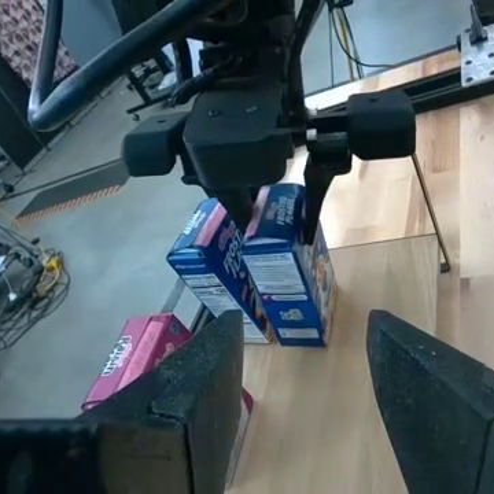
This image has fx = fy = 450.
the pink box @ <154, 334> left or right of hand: left
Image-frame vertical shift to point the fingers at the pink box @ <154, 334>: down
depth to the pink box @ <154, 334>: 0.293 metres
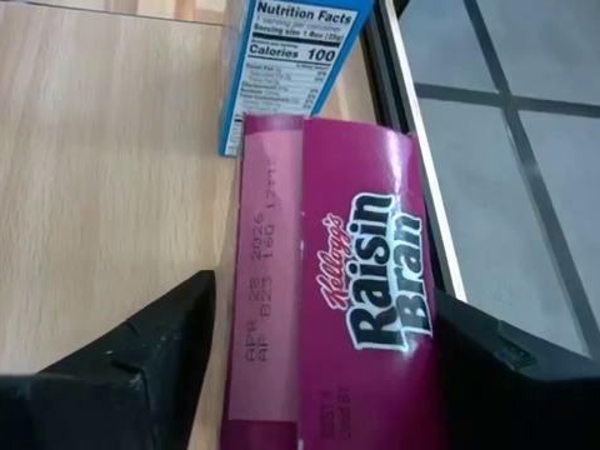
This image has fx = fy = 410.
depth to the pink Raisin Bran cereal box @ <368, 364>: 0.071 metres
